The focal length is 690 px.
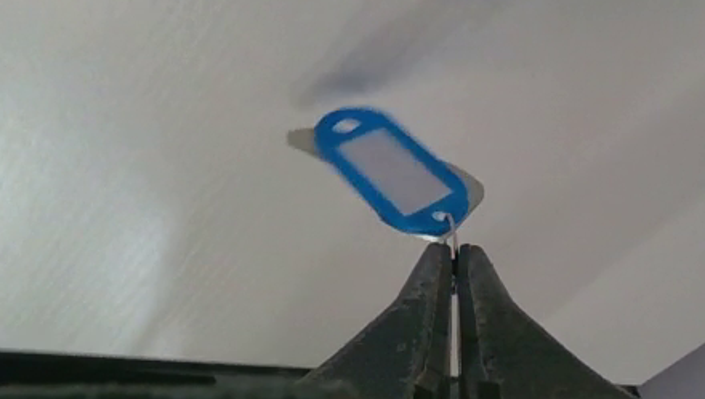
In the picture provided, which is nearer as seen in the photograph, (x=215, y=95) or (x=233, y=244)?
(x=215, y=95)

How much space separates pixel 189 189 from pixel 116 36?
0.056 m

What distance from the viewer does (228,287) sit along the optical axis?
0.248m

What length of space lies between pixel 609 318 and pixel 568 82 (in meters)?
0.211

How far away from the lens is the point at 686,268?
0.351 m

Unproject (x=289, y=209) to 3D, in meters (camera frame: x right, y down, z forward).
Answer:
(-0.019, 0.003, 0.221)

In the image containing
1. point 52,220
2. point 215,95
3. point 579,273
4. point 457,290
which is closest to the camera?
point 457,290

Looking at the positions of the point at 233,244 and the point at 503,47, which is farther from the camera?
the point at 233,244

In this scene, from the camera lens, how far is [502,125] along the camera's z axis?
0.215m

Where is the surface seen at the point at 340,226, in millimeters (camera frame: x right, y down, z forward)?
(-3, 9, 236)

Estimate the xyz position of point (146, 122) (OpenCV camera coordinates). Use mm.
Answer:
(-50, -19, 179)

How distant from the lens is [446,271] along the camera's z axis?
0.122 metres

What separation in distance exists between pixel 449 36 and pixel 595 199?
0.121 metres

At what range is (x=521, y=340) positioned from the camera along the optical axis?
89 mm

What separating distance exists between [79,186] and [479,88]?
0.365ft

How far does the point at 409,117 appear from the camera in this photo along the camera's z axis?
20.1cm

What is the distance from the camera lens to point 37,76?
161mm

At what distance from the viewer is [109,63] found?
0.163m

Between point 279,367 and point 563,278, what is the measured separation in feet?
0.442

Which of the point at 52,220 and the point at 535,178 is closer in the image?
the point at 52,220

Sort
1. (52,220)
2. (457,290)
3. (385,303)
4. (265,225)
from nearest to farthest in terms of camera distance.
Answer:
(457,290) < (52,220) < (265,225) < (385,303)

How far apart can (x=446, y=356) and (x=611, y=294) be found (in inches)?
11.35

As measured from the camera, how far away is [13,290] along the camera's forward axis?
0.219 meters
